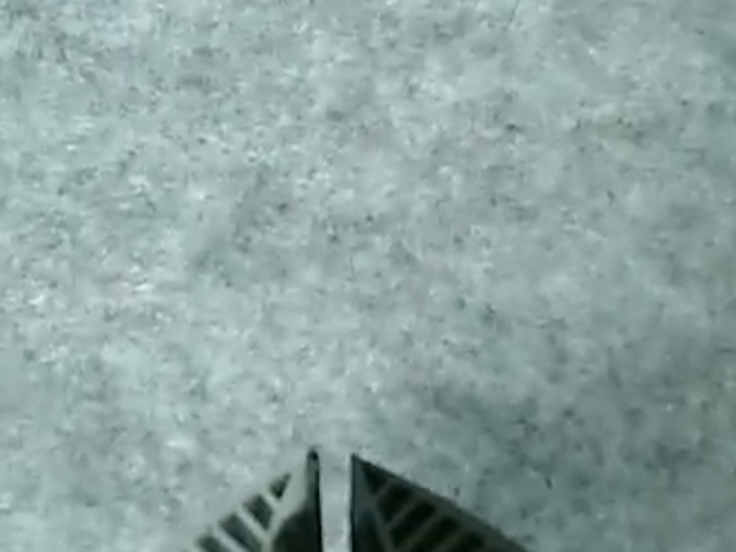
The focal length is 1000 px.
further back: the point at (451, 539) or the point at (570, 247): point at (570, 247)
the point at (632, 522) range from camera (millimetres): 149
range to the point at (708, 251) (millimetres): 155
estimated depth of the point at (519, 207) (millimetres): 159
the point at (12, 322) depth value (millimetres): 163
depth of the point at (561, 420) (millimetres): 152
